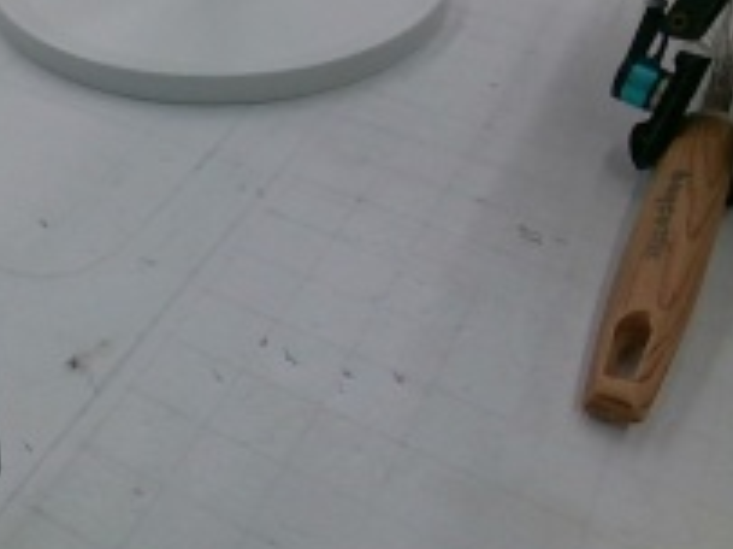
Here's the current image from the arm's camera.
Input: How far into the scene is the spot at pixel (19, 503), counting from the camera?
Output: Approx. 0.181 meters.
Input: What's the depth to the spot at pixel (88, 532)?
Output: Approx. 0.178 meters.
Input: Calculate the distance from the spot at pixel (146, 5) to the spot at pixel (294, 377).
Output: Approx. 0.189 meters.
Input: Quick one: depth of the spot at pixel (146, 5)?
Output: Approx. 0.319 meters.
Input: Find the depth of the spot at pixel (319, 52).
Output: Approx. 0.303 meters.
Input: How long would a straight line from the spot at pixel (19, 503) to the spot at pixel (319, 52) be?
Output: Approx. 0.198 meters.
